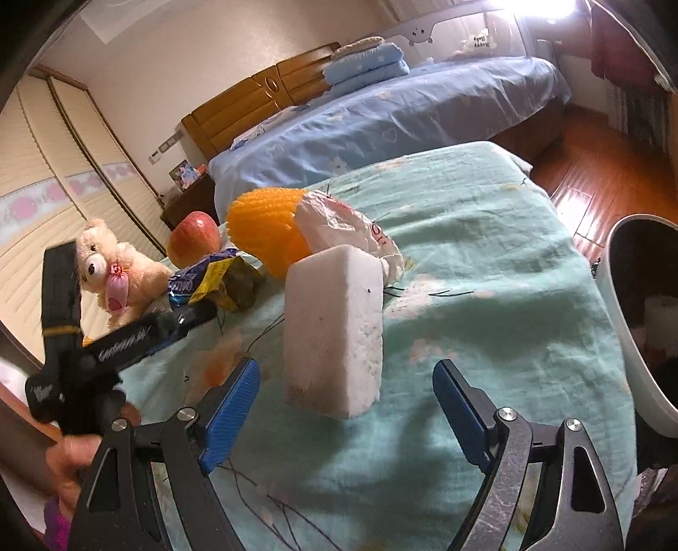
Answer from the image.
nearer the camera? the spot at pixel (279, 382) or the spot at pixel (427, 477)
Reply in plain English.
The spot at pixel (427, 477).

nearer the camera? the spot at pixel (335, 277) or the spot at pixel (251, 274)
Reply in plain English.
The spot at pixel (335, 277).

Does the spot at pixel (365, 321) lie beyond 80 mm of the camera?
Yes.

